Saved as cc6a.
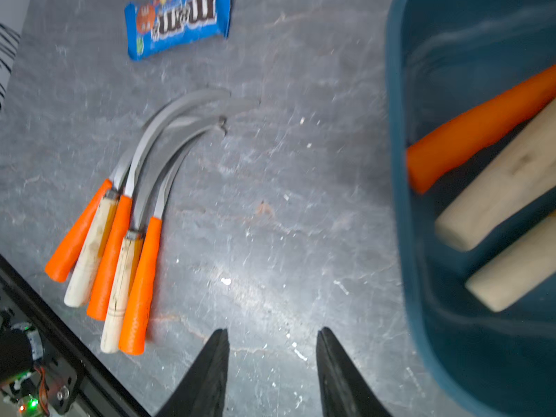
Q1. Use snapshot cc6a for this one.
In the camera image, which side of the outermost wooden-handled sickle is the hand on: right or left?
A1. Right

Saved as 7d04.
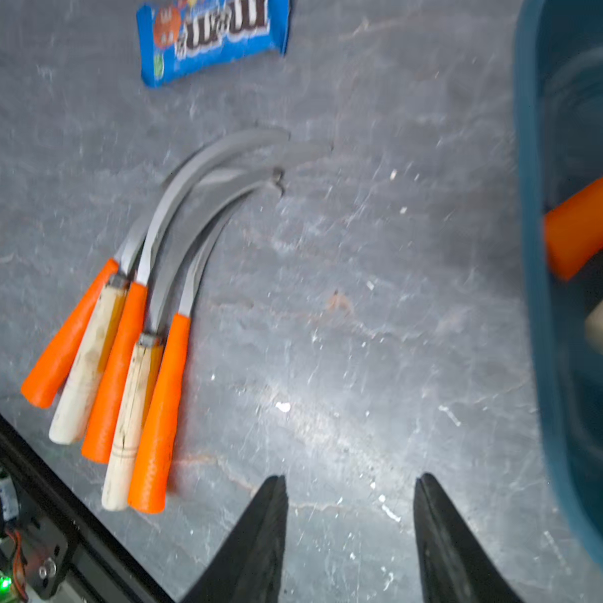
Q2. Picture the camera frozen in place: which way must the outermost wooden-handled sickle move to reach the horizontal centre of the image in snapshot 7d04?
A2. Right

